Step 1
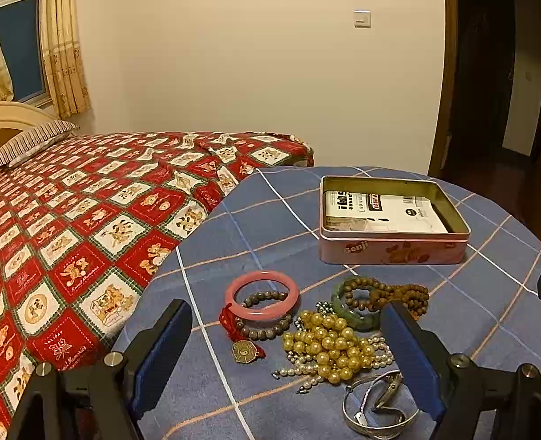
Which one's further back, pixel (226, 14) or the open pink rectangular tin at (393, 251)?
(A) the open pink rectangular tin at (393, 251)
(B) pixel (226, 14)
(B)

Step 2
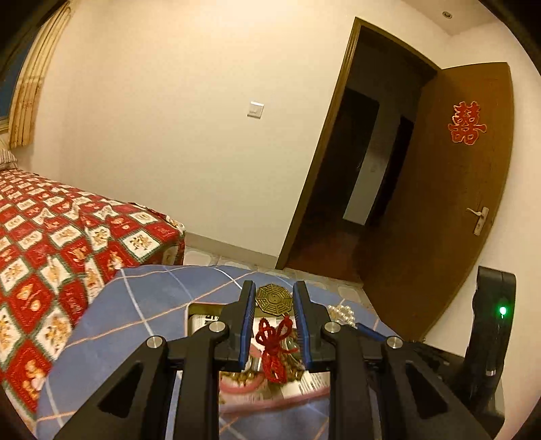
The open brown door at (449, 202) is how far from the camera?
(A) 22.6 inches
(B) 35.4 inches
(B)

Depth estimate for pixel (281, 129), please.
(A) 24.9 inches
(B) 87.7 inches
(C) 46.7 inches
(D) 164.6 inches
(C)

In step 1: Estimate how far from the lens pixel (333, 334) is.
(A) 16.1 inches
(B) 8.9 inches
(B)

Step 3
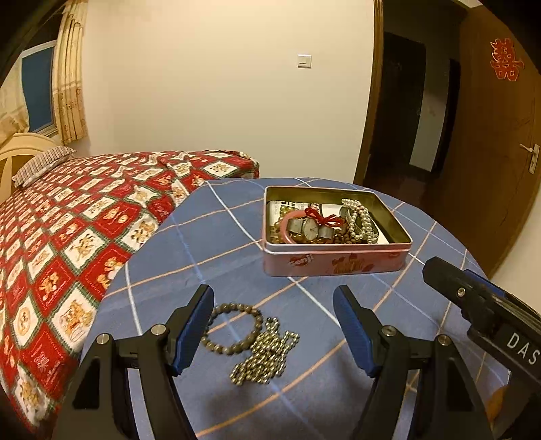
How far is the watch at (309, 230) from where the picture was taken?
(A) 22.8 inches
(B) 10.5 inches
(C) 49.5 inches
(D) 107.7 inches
(B)

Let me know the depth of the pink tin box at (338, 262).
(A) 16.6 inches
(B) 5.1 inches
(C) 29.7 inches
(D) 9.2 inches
(D)

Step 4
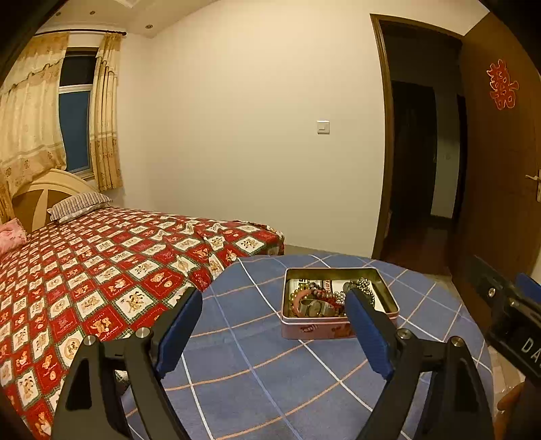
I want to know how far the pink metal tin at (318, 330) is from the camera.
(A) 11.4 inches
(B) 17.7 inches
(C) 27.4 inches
(A)

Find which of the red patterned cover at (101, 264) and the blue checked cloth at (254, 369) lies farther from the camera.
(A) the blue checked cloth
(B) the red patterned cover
(B)

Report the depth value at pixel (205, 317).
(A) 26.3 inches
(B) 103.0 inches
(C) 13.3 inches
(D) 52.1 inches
(C)

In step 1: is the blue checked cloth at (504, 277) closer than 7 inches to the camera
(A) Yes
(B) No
(B)

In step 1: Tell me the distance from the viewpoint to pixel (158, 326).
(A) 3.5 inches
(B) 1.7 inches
(A)

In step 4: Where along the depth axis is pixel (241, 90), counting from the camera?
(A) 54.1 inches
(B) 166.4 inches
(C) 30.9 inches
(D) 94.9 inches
(A)

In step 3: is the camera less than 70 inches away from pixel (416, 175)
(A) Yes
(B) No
(B)

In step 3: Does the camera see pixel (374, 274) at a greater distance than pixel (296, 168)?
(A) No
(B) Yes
(A)

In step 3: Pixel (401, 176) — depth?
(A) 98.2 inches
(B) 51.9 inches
(A)

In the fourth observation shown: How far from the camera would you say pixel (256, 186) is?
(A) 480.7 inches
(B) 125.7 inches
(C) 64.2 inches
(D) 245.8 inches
(C)

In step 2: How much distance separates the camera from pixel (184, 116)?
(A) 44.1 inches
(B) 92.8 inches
(A)

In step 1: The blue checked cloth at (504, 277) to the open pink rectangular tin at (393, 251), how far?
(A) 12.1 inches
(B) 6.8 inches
(B)

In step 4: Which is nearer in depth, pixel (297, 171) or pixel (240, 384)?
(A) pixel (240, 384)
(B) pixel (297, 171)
(A)

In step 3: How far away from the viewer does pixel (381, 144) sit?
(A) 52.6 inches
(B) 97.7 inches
(B)

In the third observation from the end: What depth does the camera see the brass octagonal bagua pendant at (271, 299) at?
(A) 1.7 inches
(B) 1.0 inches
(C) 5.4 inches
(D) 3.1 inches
(C)

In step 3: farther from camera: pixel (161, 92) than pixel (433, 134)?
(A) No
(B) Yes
(A)

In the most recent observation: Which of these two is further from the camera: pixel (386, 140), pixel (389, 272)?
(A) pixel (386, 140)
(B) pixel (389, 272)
(A)

